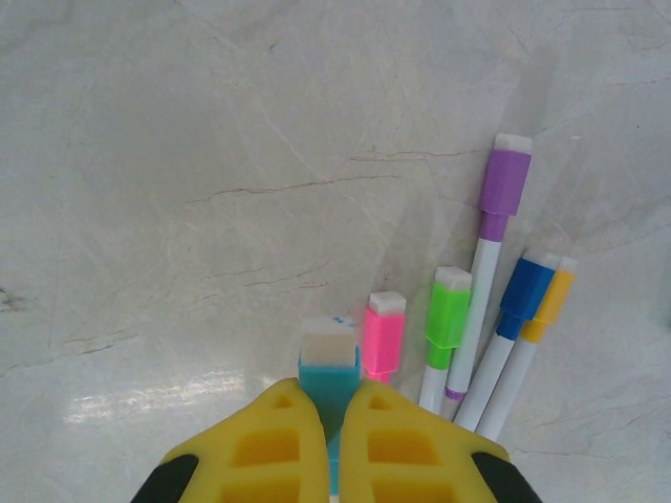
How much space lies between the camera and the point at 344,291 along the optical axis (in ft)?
0.50

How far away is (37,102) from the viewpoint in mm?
105

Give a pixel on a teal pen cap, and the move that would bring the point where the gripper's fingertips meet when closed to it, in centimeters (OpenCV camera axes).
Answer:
(328, 369), offset (-0.1, -1.1, -0.7)

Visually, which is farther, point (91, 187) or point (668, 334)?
point (668, 334)

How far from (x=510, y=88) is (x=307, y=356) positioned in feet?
0.43

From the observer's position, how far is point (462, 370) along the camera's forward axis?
0.17 metres

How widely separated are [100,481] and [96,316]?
6.1 cm

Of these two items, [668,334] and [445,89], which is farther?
[668,334]

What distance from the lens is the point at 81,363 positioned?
0.415 ft

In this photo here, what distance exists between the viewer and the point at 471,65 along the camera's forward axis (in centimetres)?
14.7

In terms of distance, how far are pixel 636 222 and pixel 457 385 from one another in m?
0.12

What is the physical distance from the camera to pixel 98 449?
136 millimetres

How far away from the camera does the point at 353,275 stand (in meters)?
0.15

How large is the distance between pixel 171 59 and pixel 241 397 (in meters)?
0.11

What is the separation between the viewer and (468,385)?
0.18 meters

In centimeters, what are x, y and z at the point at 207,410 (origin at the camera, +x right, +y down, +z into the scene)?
(-4.4, 5.6, 14.7)

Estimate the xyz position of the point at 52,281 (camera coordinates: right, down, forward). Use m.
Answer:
(-0.080, 0.008, 0.118)

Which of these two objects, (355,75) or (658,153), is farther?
(658,153)
